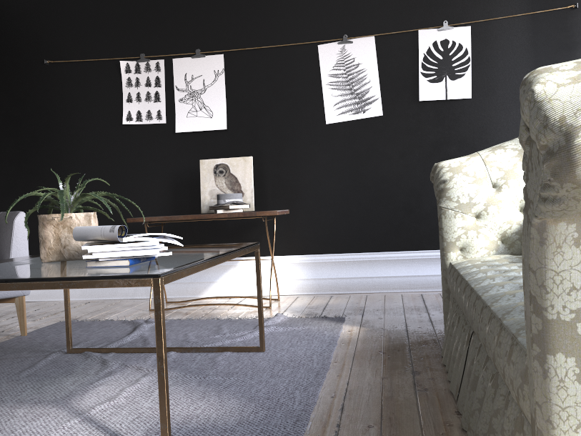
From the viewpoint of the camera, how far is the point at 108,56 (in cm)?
552

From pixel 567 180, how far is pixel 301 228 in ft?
14.4

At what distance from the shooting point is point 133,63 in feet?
18.0

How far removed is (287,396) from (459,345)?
688 mm

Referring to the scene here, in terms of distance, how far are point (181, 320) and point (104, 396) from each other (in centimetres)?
171

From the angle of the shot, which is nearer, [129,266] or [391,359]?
[129,266]

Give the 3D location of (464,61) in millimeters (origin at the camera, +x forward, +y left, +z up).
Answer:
(5061, -1372, 1236)

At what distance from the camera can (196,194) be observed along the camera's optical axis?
214 inches

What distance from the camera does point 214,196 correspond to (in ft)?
16.7

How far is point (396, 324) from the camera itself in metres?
3.82

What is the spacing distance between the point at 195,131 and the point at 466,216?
9.33ft

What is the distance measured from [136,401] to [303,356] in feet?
3.01

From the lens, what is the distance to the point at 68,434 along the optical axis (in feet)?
6.98

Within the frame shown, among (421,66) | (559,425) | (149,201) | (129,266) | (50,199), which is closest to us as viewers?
(559,425)

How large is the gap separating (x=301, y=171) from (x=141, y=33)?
73.7 inches

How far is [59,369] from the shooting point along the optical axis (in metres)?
3.04

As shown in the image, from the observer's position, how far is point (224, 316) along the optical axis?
173 inches

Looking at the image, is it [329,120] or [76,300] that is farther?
[76,300]

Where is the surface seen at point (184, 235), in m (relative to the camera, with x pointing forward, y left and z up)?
(5.46, 0.92, -0.15)

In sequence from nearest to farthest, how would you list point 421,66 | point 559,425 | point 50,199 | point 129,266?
point 559,425 → point 129,266 → point 50,199 → point 421,66

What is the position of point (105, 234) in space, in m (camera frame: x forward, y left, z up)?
(2.18, 0.64, -0.06)

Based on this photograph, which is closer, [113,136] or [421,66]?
[421,66]

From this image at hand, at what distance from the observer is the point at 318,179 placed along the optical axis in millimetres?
5274
